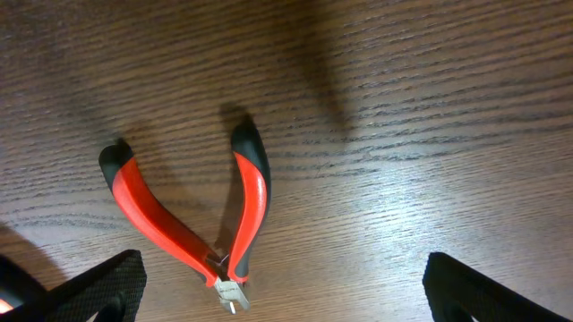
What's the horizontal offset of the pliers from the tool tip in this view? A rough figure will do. 2 inches left
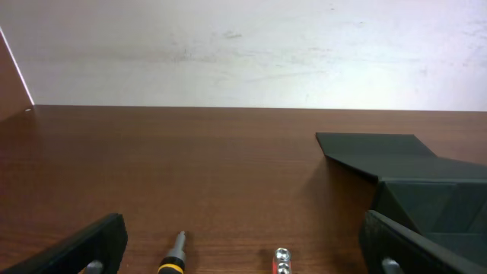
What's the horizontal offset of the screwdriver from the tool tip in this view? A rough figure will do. 3 inches left
